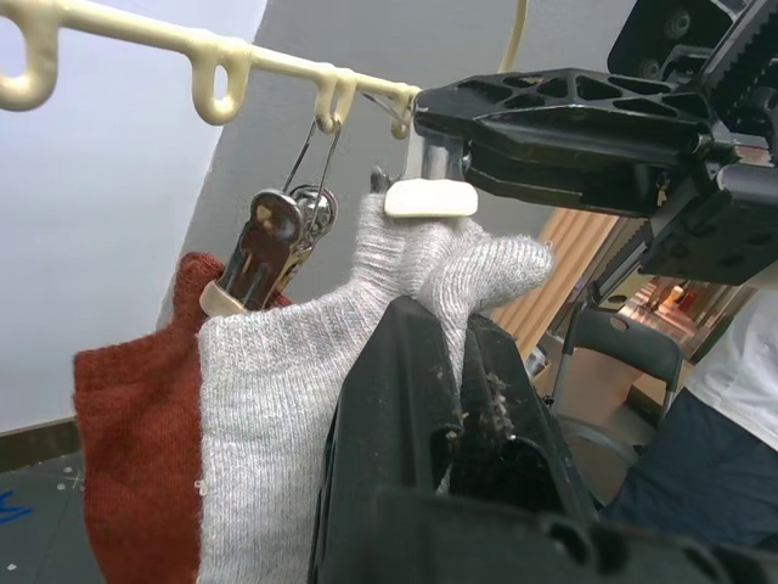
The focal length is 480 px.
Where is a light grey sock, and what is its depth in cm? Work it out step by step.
Position in the image: (276, 364)
Opposite edges: (202, 537), (400, 220)
Size in the image = sqrt((400 - 202)**2 + (537 - 220)**2) = 374 px
Real size ~ 7.6 cm
Depth = focal length * real size / size in the image = 480 * 7.6 / 374 = 9.8 cm
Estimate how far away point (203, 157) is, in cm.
73.4
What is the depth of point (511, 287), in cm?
8.9
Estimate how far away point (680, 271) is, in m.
0.119
